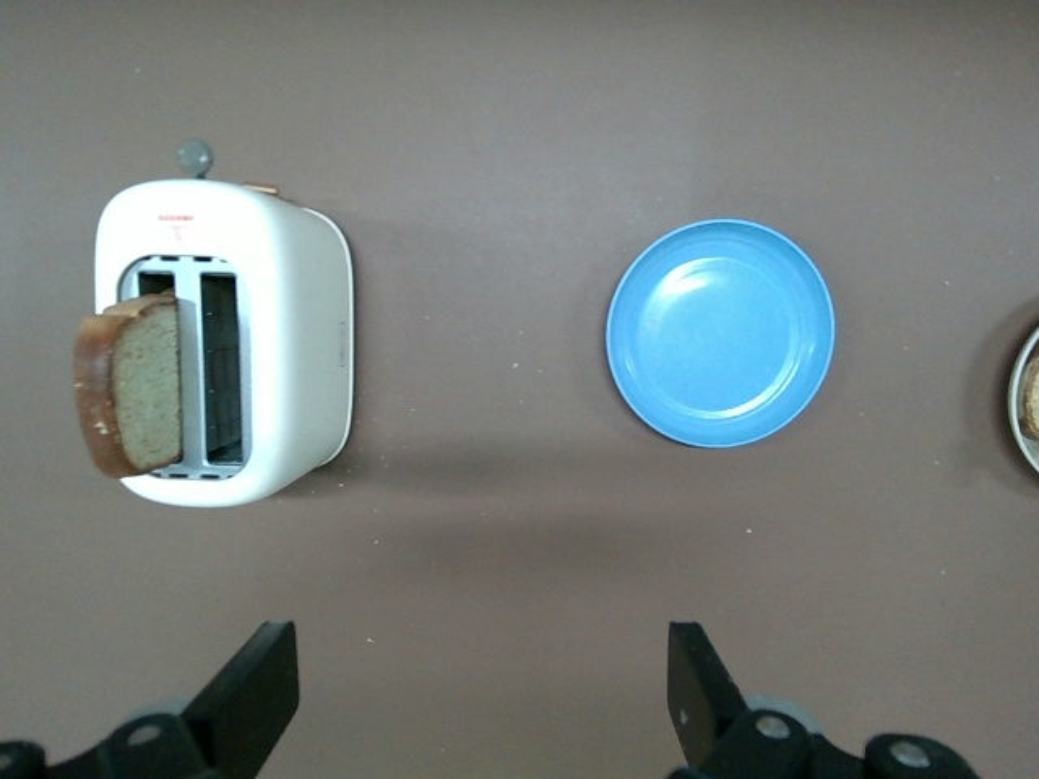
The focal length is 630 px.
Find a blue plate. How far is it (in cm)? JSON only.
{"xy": [719, 325], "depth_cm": 56.3}
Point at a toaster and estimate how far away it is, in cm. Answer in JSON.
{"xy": [257, 271], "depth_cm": 41.2}
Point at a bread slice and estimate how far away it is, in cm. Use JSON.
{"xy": [127, 348], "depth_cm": 36.2}
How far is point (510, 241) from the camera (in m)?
0.564
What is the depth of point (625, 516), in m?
0.595
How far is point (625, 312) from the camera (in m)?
0.557
